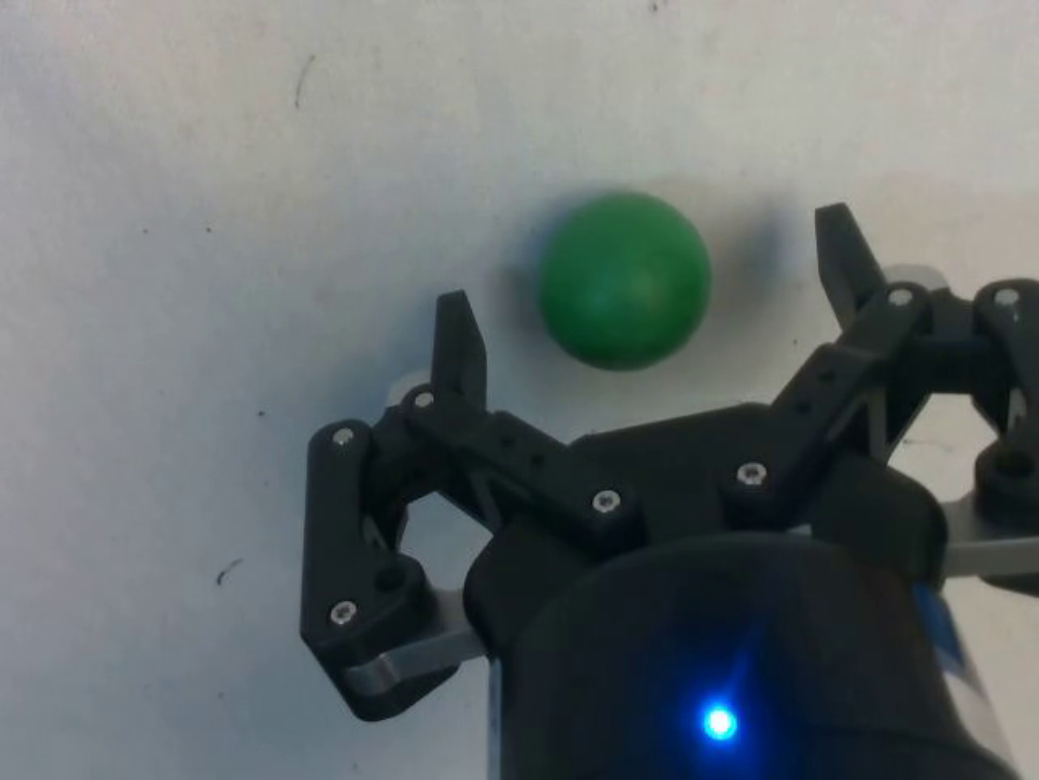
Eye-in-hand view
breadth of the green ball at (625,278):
4.1 centimeters
